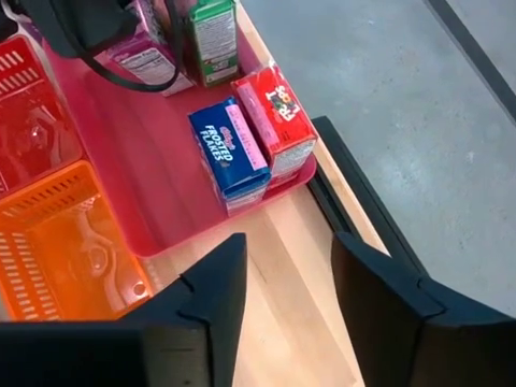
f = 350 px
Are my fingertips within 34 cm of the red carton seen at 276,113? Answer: yes
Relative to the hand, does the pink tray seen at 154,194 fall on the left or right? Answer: left
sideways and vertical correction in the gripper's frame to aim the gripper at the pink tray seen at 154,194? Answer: left: 13 cm, down: 8 cm
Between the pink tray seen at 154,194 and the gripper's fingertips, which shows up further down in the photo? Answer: the gripper's fingertips
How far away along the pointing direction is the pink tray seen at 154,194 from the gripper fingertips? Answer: 26 cm
